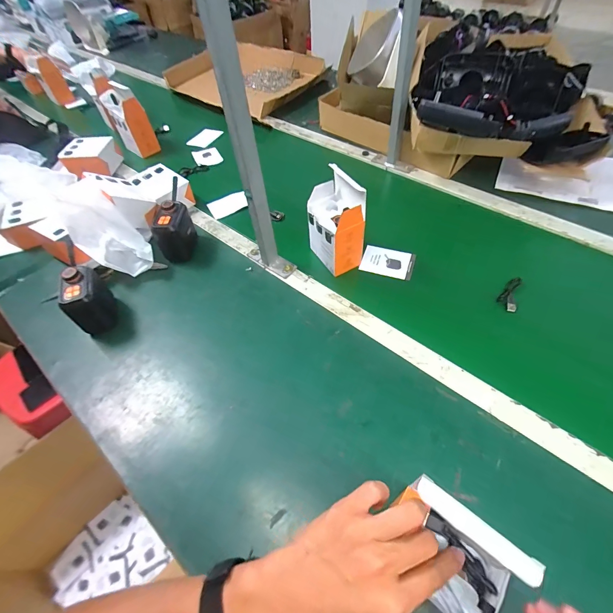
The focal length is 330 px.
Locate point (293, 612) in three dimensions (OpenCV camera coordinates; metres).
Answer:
(-0.010, 0.229, 0.250)

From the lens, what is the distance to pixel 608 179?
74.9 centimetres

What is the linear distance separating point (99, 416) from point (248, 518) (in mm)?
271

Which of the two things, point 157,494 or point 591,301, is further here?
point 591,301

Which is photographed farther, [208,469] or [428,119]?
[428,119]

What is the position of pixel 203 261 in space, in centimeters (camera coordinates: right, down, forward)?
(-21.2, -9.3, 68.8)

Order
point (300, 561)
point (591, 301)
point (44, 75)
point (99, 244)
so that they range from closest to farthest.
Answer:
point (300, 561), point (99, 244), point (591, 301), point (44, 75)

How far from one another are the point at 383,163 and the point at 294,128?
0.31 metres

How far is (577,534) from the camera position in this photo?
387mm

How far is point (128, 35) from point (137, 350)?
1.66 meters

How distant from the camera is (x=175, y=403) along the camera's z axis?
1.638ft

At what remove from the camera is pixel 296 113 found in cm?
108.4

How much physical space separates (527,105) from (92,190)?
0.90 metres

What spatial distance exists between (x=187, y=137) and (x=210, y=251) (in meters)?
0.52

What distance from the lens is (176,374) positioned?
1.746 feet

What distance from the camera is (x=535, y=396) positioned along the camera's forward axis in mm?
832

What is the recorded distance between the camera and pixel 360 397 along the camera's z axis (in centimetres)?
49.0

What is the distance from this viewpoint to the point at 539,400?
82.8 centimetres

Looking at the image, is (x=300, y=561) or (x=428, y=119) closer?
(x=300, y=561)

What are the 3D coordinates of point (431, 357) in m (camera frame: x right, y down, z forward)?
(0.196, 0.080, 0.525)

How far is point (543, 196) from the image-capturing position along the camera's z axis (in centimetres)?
74.5

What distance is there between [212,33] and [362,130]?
1.978 feet

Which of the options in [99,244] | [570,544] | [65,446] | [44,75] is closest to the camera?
[570,544]
